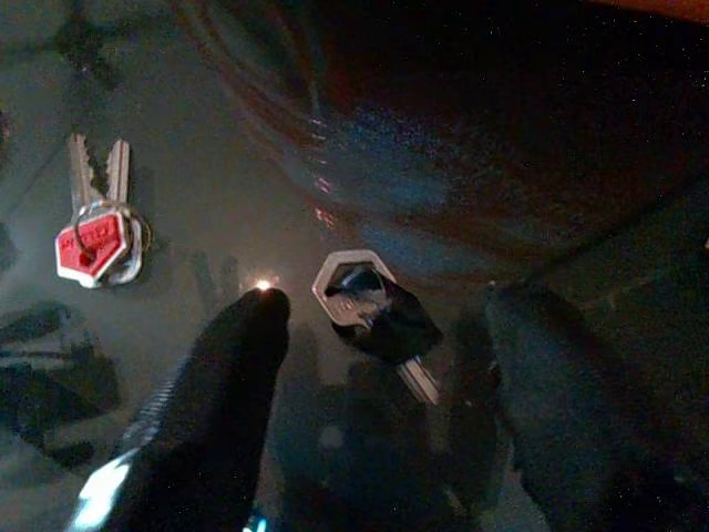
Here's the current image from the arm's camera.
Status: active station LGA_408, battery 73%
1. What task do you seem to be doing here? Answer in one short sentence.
I seem to be picking up a key from a smooth surface.
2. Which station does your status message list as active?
LGA_408
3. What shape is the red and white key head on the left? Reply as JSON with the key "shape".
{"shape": "hexagon"}
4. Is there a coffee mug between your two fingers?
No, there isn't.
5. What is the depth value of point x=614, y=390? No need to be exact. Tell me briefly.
About 0.07 m from the camera.
